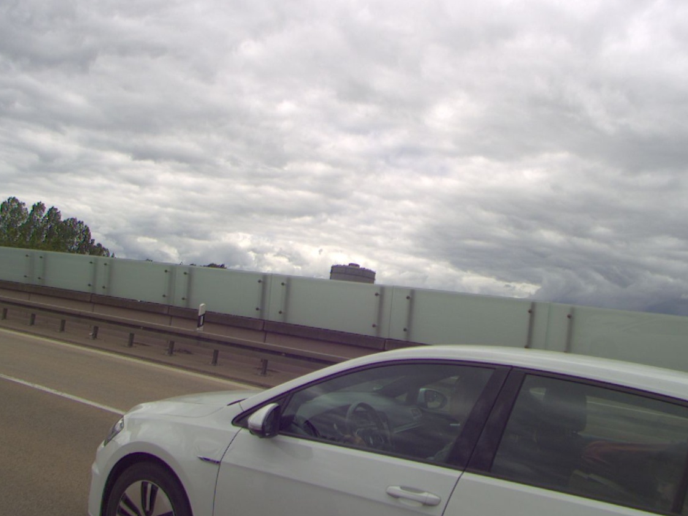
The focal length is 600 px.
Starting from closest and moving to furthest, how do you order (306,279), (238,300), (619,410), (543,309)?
1. (619,410)
2. (543,309)
3. (306,279)
4. (238,300)

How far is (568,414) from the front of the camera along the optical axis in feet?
7.83

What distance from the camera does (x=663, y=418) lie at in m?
2.12

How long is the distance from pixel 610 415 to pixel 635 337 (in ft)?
26.4

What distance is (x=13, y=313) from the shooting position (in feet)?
60.0

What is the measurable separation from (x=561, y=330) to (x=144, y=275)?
10340 mm

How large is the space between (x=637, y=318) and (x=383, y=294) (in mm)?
4553

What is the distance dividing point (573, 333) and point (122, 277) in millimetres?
11355

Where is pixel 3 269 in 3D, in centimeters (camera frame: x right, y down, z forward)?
(-1061, 41, 1882)

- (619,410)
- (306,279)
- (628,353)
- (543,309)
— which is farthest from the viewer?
(306,279)

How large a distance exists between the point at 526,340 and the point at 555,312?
0.68m

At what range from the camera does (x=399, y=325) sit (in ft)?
38.5

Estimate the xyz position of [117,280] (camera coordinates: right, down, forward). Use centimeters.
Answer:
(-601, 62, 1606)

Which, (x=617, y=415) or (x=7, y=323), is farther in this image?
(x=7, y=323)

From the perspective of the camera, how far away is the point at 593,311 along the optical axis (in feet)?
32.4

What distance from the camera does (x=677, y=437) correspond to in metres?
2.56

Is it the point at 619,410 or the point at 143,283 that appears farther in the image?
the point at 143,283

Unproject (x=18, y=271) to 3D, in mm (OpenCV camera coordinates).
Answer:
(-10018, 451, 18563)

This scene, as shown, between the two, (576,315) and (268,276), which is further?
(268,276)

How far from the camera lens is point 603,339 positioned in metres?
9.75

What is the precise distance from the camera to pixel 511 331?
10571 millimetres

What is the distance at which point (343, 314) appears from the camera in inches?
486

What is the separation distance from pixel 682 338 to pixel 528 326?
7.65 feet
